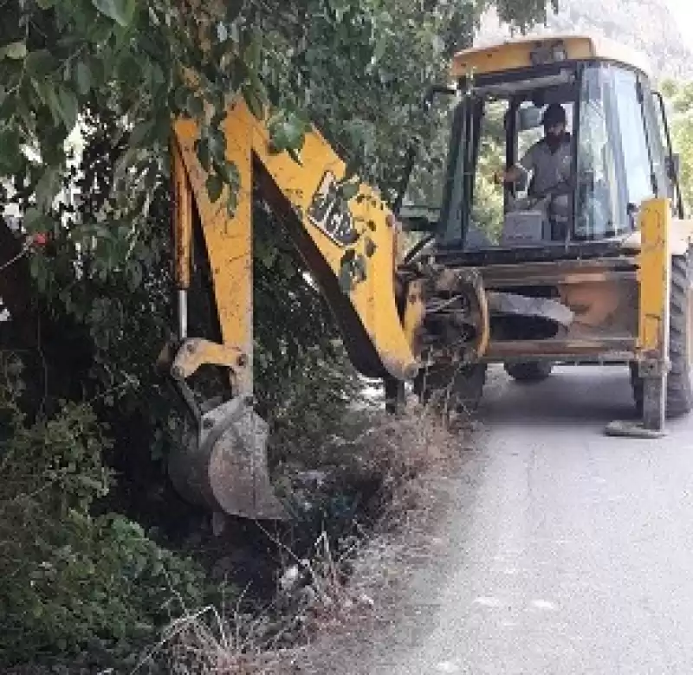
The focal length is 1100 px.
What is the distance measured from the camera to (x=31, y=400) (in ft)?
20.1

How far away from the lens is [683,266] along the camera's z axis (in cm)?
772

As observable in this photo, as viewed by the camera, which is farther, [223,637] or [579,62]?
[579,62]

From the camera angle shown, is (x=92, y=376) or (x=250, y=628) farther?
(x=92, y=376)

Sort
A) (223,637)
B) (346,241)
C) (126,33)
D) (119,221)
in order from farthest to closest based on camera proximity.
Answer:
(346,241) → (119,221) → (223,637) → (126,33)

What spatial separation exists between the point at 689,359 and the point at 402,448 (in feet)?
9.77

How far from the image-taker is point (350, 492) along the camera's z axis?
21.4 ft

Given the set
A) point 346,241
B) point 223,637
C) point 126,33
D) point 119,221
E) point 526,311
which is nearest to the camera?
point 126,33

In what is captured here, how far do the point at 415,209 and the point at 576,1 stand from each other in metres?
56.6

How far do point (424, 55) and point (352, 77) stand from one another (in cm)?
106

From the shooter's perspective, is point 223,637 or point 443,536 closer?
point 223,637

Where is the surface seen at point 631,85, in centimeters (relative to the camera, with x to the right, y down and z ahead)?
(207, -183, 798)

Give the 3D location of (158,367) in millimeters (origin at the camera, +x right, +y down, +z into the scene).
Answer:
(-848, 135, 4977)

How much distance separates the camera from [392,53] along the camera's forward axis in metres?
6.41

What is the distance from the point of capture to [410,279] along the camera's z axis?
6770 mm

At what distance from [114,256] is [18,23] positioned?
1.50 metres

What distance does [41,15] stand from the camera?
2.81 m

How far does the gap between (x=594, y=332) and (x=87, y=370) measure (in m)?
3.40

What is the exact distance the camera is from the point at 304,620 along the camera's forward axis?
4188 millimetres

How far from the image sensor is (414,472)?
20.2 ft

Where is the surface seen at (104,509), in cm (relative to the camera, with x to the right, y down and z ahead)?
(-139, 99, 634)

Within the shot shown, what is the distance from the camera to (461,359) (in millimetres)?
7332

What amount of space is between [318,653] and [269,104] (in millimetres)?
1999
